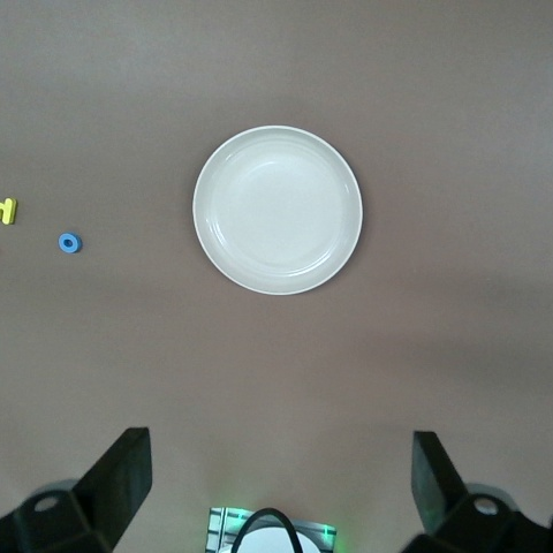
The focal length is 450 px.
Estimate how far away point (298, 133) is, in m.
0.501
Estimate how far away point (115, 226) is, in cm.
56.2
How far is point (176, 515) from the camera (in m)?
0.688
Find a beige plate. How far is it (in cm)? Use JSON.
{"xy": [279, 210], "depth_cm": 54.3}
